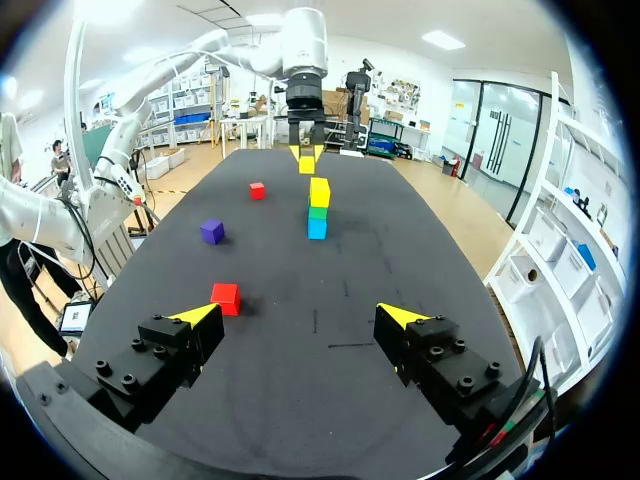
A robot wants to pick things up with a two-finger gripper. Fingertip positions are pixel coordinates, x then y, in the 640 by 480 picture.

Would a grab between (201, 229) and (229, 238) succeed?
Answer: Yes

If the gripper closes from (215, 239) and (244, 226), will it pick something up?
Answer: No

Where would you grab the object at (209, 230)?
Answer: [[199, 243], [229, 230]]

